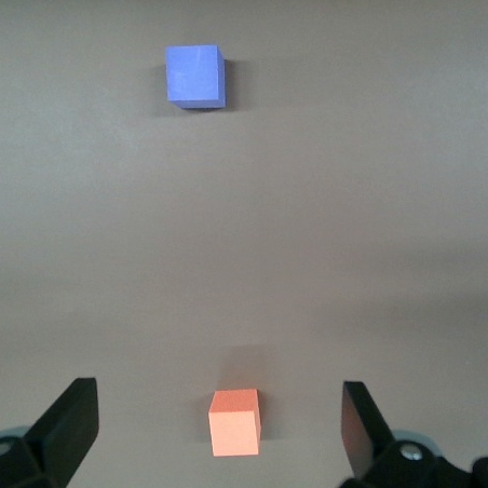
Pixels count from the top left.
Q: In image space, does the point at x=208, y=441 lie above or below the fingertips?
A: below
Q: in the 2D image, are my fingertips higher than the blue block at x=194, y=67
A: no
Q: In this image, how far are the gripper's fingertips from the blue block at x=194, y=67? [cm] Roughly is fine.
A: 40
